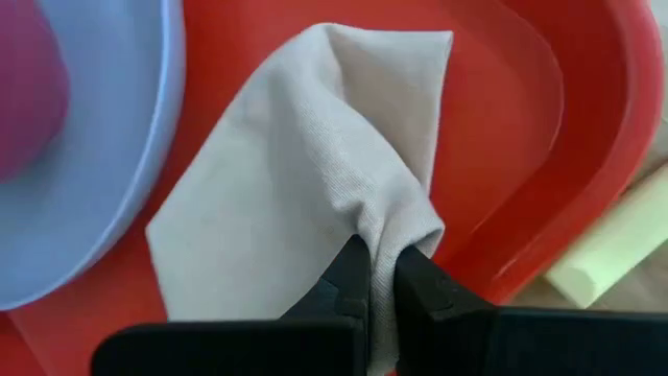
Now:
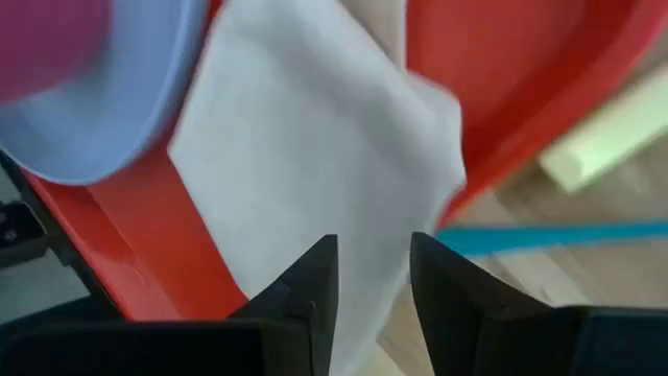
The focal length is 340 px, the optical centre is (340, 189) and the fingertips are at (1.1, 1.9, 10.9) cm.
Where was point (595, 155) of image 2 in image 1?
[601, 269]
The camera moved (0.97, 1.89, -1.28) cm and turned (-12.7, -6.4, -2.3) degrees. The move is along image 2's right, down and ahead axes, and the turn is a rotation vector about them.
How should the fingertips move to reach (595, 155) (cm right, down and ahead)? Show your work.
Match in image 1: (601, 269)
Lens distortion: small
With the camera's turn undone = (601, 269) rotated by (12.7, 6.4, 2.3) degrees = (655, 208)
Disparity in x = 655 - 595 = 60 px
Pixels from centre = 655 - 340 = 315 px
Depth = (focal length * move right - pixels from centre * move ahead) / disparity = (340 * 0.97 - 315 * (-1.28)) / 60 = (329.8 - (-403.2)) / 60 = 733 / 60 = 12.2 cm
Right of the camera ~ 9.3 cm
Down from the camera ~ -1.3 cm
From the fingertips = (right, down, depth) - fingertips = (9.3, -1.3, 12.2) - (1.1, 1.9, 10.9) = (8.2, -3.2, 1.3) cm
Between the fingers? no
